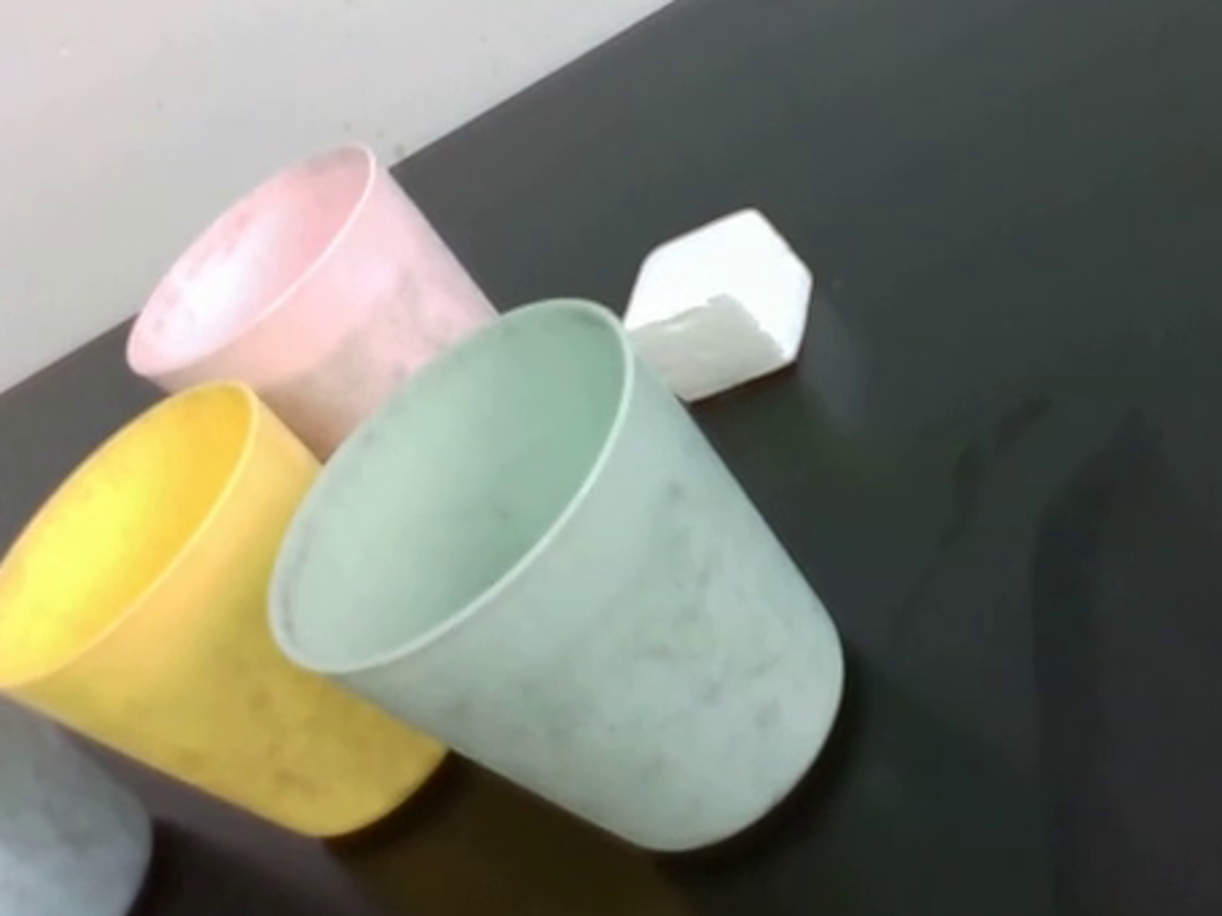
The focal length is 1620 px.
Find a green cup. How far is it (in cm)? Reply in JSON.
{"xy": [527, 562], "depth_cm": 24.7}
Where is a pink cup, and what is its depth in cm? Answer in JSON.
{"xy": [320, 294], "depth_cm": 37.9}
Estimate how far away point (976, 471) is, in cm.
33.1
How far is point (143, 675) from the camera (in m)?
0.322
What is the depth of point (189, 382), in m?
0.383
